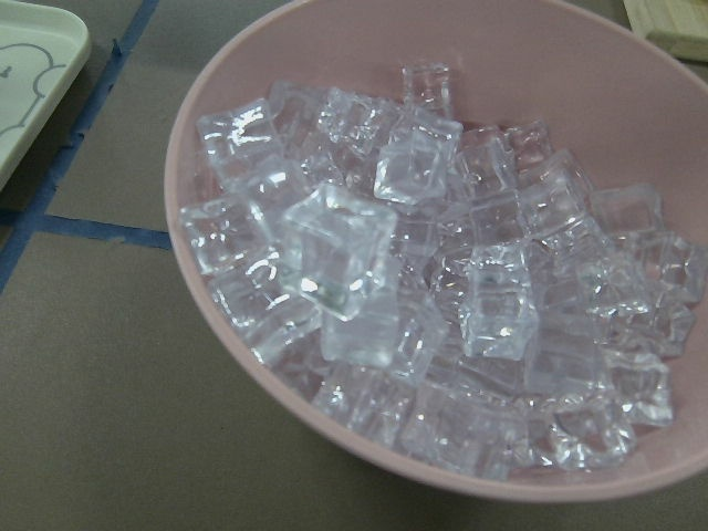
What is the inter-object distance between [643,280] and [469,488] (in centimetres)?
12.6

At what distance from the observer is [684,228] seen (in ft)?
0.70

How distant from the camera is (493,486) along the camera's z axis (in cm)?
11.7

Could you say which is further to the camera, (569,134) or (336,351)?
(569,134)

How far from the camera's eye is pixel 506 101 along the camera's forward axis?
244 millimetres

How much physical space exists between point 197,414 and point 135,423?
0.02m

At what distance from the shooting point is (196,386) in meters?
0.22

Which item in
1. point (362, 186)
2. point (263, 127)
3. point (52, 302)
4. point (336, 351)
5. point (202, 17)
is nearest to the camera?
point (336, 351)

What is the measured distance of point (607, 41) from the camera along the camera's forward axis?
0.711 feet

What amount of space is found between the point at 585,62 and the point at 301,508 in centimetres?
22.1

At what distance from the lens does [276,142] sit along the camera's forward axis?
0.19 metres

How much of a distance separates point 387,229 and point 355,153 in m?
0.06

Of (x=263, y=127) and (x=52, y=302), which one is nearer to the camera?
(x=263, y=127)

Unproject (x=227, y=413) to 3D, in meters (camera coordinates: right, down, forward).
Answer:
(-0.052, 0.060, 0.212)

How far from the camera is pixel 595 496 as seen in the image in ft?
0.41

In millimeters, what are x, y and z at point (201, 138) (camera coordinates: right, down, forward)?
(-51, -43, 170)

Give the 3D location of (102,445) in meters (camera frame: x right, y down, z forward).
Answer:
(-0.099, 0.069, 0.201)

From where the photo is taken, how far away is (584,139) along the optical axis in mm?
239

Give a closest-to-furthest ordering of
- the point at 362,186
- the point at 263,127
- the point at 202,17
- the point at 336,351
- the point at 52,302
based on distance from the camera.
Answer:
the point at 336,351
the point at 263,127
the point at 362,186
the point at 52,302
the point at 202,17

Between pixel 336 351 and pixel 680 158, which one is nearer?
pixel 336 351

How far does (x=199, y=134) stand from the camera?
170 millimetres

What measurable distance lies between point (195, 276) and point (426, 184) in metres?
0.10

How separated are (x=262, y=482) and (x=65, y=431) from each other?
0.08 meters
